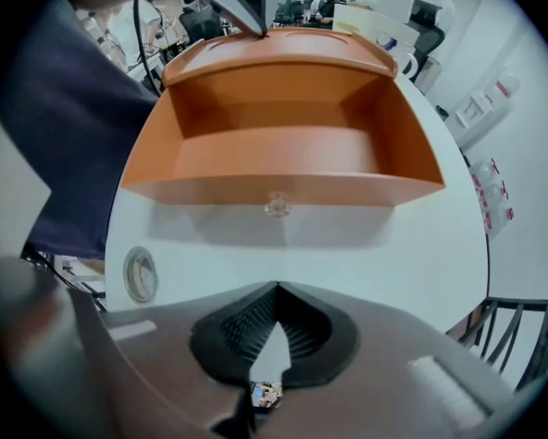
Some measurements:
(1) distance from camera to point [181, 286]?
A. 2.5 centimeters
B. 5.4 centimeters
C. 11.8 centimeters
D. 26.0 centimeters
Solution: C.
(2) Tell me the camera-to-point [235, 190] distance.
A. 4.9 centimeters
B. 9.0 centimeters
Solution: B.
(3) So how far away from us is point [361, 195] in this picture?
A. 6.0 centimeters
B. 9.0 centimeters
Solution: B.
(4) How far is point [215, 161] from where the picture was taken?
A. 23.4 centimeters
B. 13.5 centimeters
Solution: B.
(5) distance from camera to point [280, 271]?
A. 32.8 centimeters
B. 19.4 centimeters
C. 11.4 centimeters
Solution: C.
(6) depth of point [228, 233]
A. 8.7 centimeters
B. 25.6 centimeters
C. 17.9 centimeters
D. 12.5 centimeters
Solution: D.
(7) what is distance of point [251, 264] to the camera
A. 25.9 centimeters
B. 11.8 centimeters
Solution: B.
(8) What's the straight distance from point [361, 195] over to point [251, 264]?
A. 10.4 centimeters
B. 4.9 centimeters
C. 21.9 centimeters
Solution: A.
